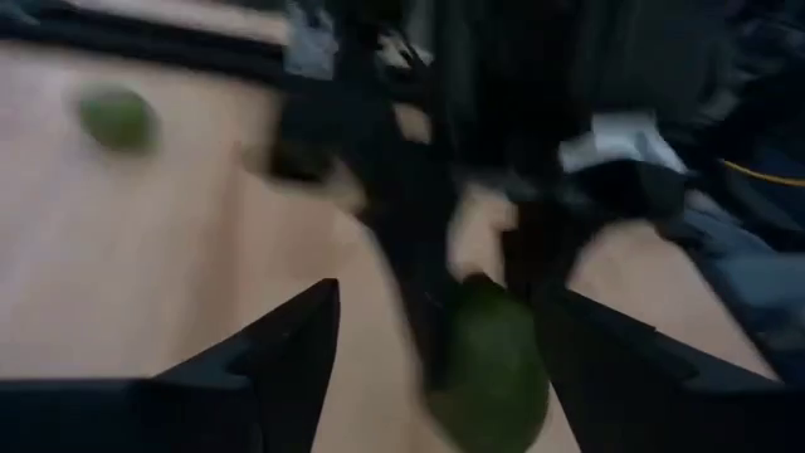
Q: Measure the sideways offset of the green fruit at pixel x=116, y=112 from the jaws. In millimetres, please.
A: left by 238 millimetres
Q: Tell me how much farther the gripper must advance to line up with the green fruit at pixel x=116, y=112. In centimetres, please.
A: 23.3 centimetres
